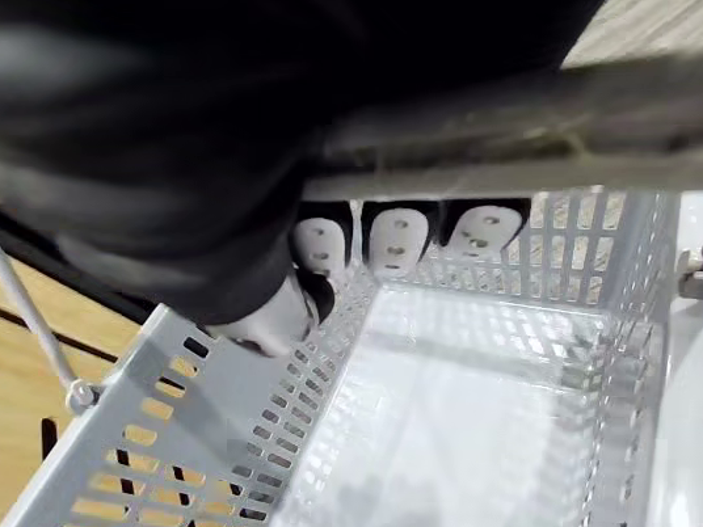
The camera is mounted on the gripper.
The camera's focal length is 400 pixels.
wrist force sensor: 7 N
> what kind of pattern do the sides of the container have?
rows of small slotted holes
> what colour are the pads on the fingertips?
white
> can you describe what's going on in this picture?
a black robotic hand with pale fingertip pads is reaching over a white plastic basket with slotted sides. the hand seems to be holding a blurry greyish bar-like object across the top of the view. there's a light wood-coloured surface at the lower left.
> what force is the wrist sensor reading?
7 N
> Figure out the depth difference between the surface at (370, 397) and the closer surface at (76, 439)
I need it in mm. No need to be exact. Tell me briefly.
Just about 163 mm.
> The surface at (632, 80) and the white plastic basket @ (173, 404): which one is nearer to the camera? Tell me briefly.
The surface at (632, 80) is closest.
